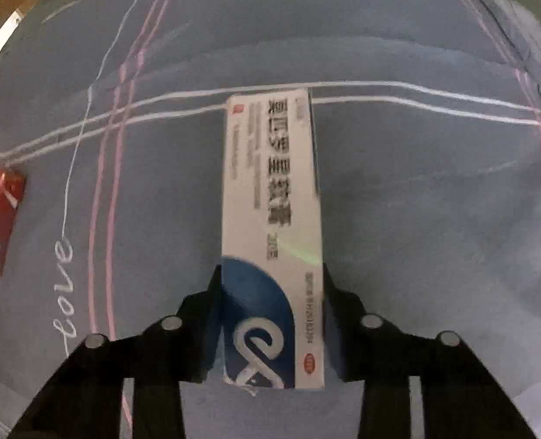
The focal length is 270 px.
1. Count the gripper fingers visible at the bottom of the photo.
Two fingers
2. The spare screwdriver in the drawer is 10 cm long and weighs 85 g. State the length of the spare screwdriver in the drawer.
The spare screwdriver is 10 cm long.
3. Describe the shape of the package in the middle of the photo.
The package is a long, narrow rectangular box.
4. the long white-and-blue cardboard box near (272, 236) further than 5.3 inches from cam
no
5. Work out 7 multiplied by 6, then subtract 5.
37
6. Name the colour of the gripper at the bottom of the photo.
Black
